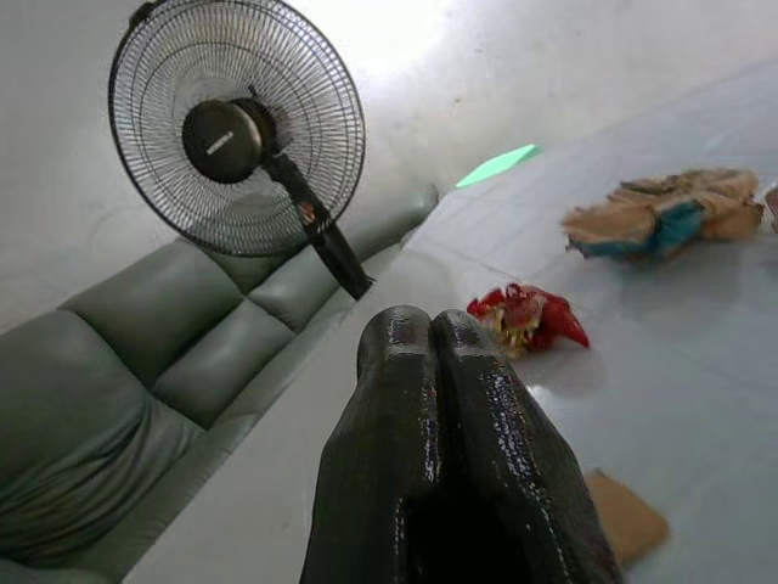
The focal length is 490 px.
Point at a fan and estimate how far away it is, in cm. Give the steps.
Location: (238, 122)
Endpoints: (121, 155), (364, 144)
Size in the image = √((364 - 121)² + (155 - 144)²) = 243 px
True size ≈ 40.3 cm
Distance = focal length × true size / size in the image = 490 × 40.3 / 243 = 81.3 cm
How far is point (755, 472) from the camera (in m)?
0.178
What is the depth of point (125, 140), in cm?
80.1
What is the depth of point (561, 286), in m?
0.383
